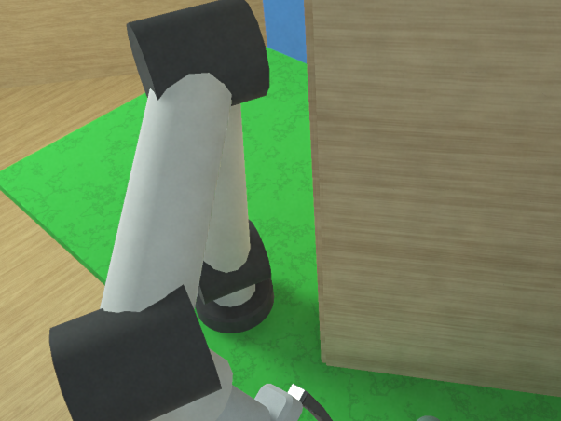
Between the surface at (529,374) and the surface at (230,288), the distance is 0.40 m.
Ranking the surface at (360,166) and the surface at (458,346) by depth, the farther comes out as the surface at (458,346).
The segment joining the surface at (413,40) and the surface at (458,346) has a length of 0.41 m.
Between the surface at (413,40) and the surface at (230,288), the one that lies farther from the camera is the surface at (230,288).
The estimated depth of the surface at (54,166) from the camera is 1.15 m.
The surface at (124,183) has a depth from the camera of 1.10 m.
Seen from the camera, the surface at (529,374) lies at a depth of 0.70 m.
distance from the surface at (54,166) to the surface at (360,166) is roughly 0.82 m
